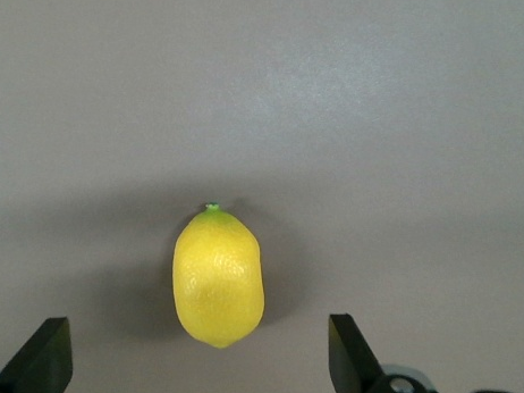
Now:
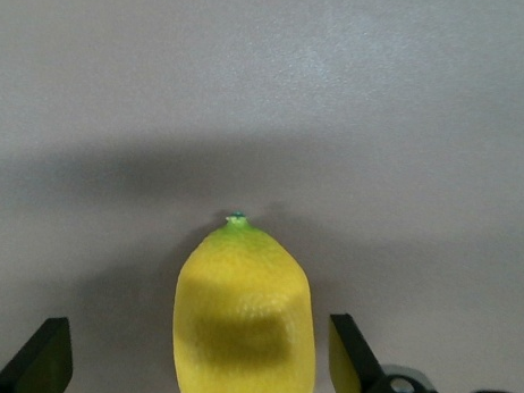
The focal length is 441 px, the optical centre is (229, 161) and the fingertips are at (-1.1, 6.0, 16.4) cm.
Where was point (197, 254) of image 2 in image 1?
[187, 228]
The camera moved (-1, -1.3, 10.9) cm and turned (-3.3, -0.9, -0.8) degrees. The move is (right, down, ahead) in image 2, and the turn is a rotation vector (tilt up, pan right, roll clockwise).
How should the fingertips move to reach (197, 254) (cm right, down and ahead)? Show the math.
In image 1: (187, 228)
Lens distortion: small
With the camera's turn undone = (187, 228) rotated by (3.3, 0.9, 0.8) degrees = (194, 202)
Parallax in y = 202 - 254 = -52 px
Pixels from centre = 202 - 161 = 41 px
Depth = (focal length · move down - pixels from centre · move ahead) / parallax = (441 · (-1.3) - 41 · 10.9) / (-52) = (-573.3 - 446.9) / (-52) = -1020.2 / (-52) = 19.6 cm
Right of the camera = (x - centre x) · depth / focal length = (197 - 229) · 19.6 / 441 = -1.4 cm
Down from the camera = (y - centre y) · depth / focal length = (254 - 161) · 19.6 / 441 = 4.1 cm
From the fingertips = (right, down, depth) - fingertips = (-1.4, 4.1, 19.6) - (-1.1, 6.0, 16.4) = (-0.3, -1.9, 3.2) cm
Is that point where the fingertips would close? no
